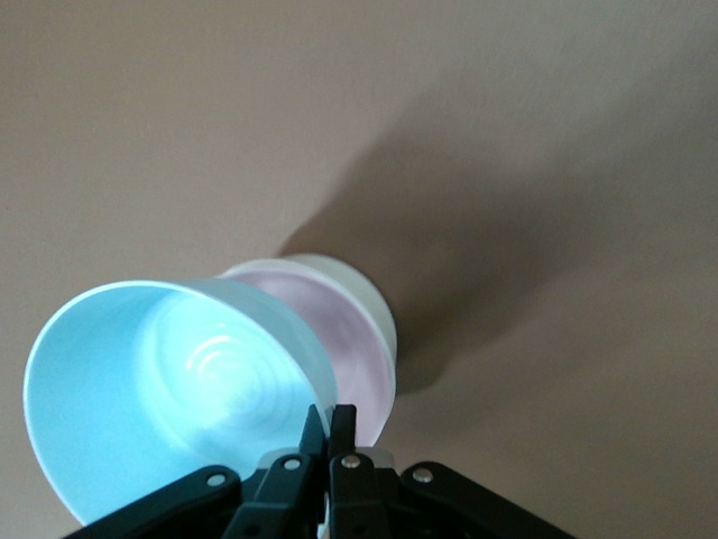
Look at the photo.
Q1. I want to know how far the white bowl at (x=361, y=293) is from the camera.
A1. Roughly 0.218 m.

Q2. What distance separates point (x=24, y=365) from the camera?
A2. Roughly 0.363 m.

Q3. What distance is point (x=385, y=316) from the camera at?
A3. Roughly 0.223 m.

Q4. Quick one: depth of point (x=678, y=281)?
A4. Roughly 0.186 m.

Q5. Range to point (x=301, y=191)?
A5. Roughly 0.232 m.

Q6. how far is the white bowl at (x=361, y=293) from point (x=301, y=191) in real life
A6. Roughly 0.064 m.

